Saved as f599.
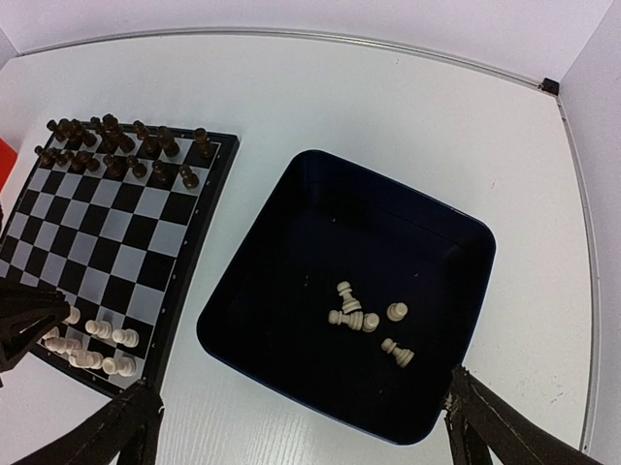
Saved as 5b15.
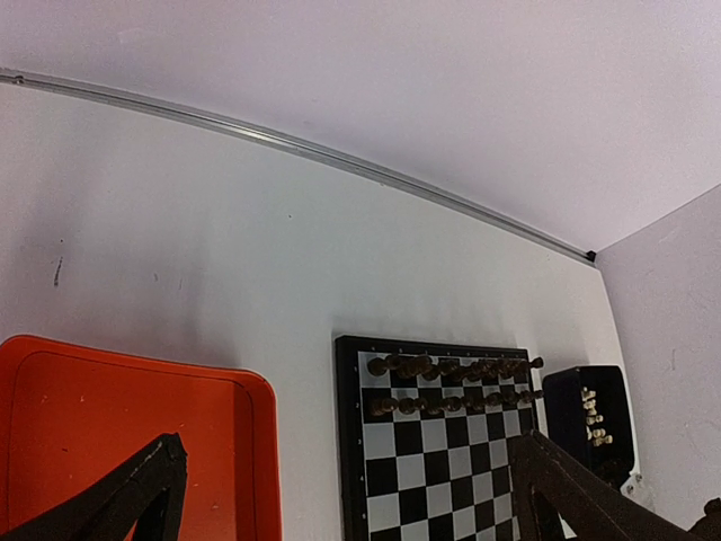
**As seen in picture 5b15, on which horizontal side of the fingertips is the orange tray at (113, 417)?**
left

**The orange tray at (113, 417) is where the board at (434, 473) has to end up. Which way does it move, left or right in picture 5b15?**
left

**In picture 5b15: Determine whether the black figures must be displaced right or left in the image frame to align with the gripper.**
left

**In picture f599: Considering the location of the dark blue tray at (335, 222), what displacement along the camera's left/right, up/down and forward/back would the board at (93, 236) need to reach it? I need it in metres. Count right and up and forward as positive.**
0.243, 0.014, 0.015

